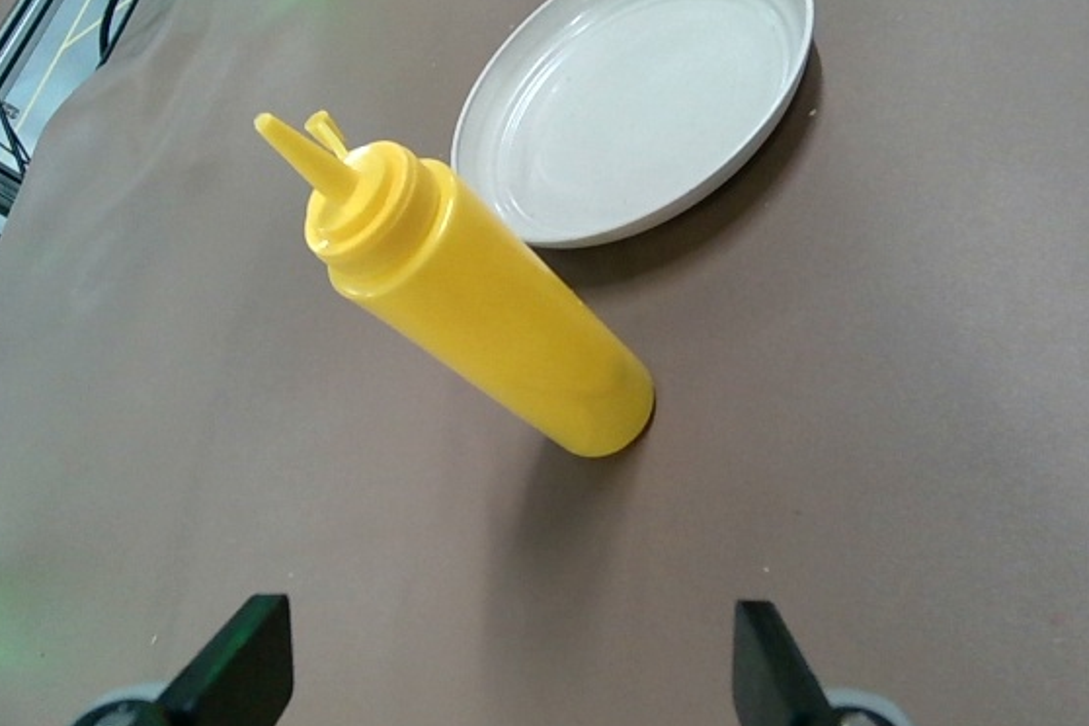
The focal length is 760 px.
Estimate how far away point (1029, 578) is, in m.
0.213
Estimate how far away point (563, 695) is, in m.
0.263
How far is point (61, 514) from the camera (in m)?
0.492
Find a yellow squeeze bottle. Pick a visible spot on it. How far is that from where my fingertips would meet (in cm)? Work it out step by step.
Where the fingertips would meet: pixel (519, 617), depth ≈ 16.4 cm
Yellow squeeze bottle: pixel (414, 248), depth ≈ 20.5 cm
Forward = object depth - fingertip depth = 20.5 - 16.4 = 4.1 cm
Right of the fingertips ≈ -3.1 cm
Down from the fingertips ≈ -8.5 cm
Total distance = √(forward² + right² + down²) = √(4.1² + (-3.1)² + (-8.5)²) = 9.9 cm
